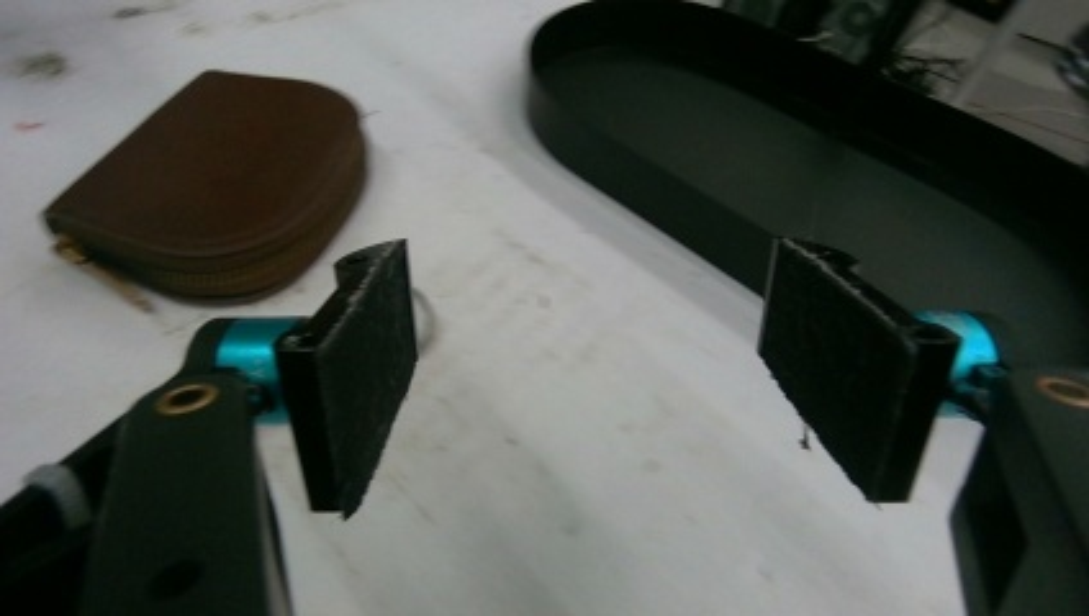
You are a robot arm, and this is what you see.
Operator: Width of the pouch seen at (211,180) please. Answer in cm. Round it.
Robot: 11 cm
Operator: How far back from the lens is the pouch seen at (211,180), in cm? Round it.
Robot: 20 cm
